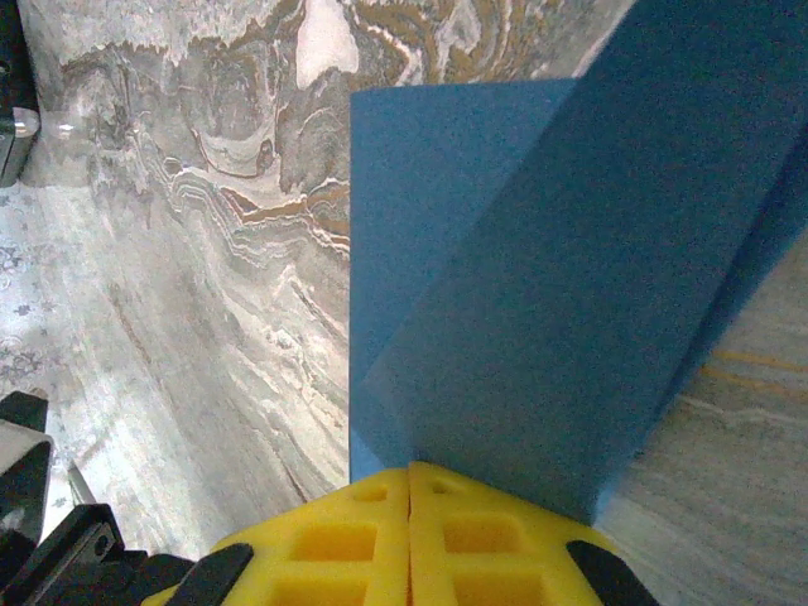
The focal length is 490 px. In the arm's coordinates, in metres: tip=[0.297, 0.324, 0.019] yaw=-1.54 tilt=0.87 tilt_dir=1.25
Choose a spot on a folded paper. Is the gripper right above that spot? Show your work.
Folded paper: pixel (543, 253)
Going straight down, the gripper lands at: (425, 482)
Gap right in the picture ≈ 0.026 m
Gap up in the picture ≈ 0.046 m
Picture right, in the arm's axes = (cos(yaw), sin(yaw)) = (cos(-1.54), sin(-1.54)) = (0.031, -1.000)
Picture up, in the arm's axes = (-sin(yaw), cos(yaw)) = (1.000, 0.031)
Move = gap right × picture right + gap up × picture up = 0.026 × (0.031, -1.000) + 0.046 × (1.000, 0.031) = (0.047, -0.025) m
New position = tip + move = (0.297, 0.324) + (0.047, -0.025) = (0.344, 0.299) m
Length of the move = √(0.047² + (-0.025)²) = 0.053 m
Lined up (within 0.02 m)? 0.053 ≥ 0.02, so no
